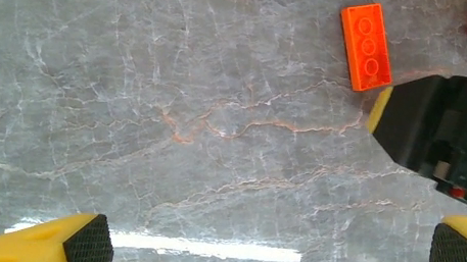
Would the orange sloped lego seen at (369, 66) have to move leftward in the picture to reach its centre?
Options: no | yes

yes

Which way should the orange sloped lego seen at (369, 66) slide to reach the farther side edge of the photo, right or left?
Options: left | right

left

